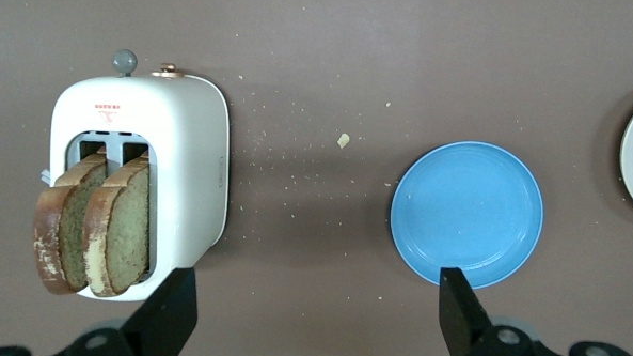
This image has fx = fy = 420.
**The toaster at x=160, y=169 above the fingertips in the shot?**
Yep

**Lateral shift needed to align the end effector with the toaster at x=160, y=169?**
16.4 centimetres to the left

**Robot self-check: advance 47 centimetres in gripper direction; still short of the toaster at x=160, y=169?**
Nope

